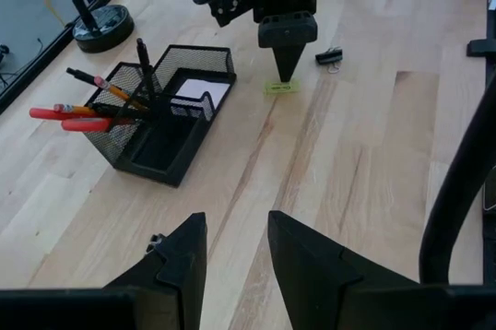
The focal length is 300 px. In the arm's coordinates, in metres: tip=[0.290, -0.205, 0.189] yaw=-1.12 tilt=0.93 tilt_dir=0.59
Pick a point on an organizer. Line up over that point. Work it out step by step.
Organizer: at (147, 147)
Spot straight below the gripper: (260, 304)
Gap right in the picture ~ -0.133 m
Gap up in the picture ~ 0.202 m
Picture right, in the arm's axes = (cos(yaw), sin(yaw)) = (cos(-1.12), sin(-1.12)) = (0.436, -0.900)
Picture up, in the arm's axes = (-sin(yaw), cos(yaw)) = (0.900, 0.436)
Move = gap right * picture right + gap up * picture up = -0.133 * (0.436, -0.900) + 0.202 * (0.900, 0.436) = (0.124, 0.208) m
Goal = tip + move = (0.290, -0.205) + (0.124, 0.208) = (0.414, 0.003) m
Length of the move = sqrt(0.124**2 + 0.208**2) = 0.242 m
Lined up before moving (within 0.02 m)? 0.242 >= 0.02, so no
